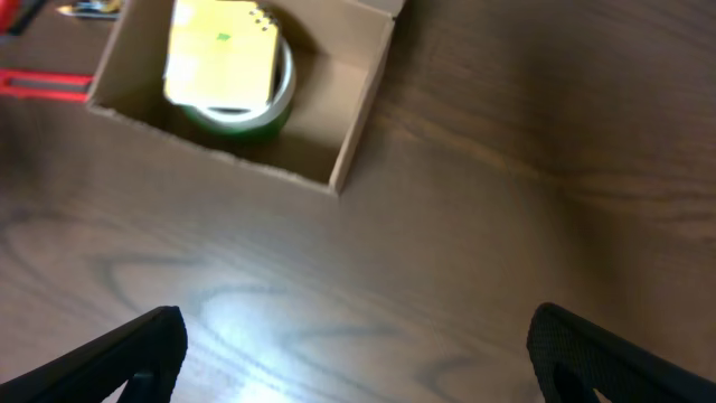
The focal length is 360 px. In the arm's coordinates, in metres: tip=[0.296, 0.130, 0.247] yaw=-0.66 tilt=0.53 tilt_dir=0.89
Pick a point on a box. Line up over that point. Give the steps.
Box: pixel (337, 29)
Where the gripper would land: (352, 262)
Error right in the picture ≈ -0.014 m
Error up in the picture ≈ 0.198 m
Picture right, in the arm's axes = (cos(yaw), sin(yaw)) = (cos(-0.66), sin(-0.66)) = (0.790, -0.613)
Picture up, in the arm's axes = (-sin(yaw), cos(yaw)) = (0.613, 0.790)
Move = error right * picture right + error up * picture up = -0.014 * (0.790, -0.613) + 0.198 * (0.613, 0.790) = (0.110, 0.165) m
Target = tip + move = (0.296, 0.130) + (0.110, 0.165) = (0.406, 0.295) m
Distance to move = sqrt(0.110^2 + 0.165^2) = 0.198 m
Lined up before the move (within 0.02 m)? 0.198 >= 0.02, so no
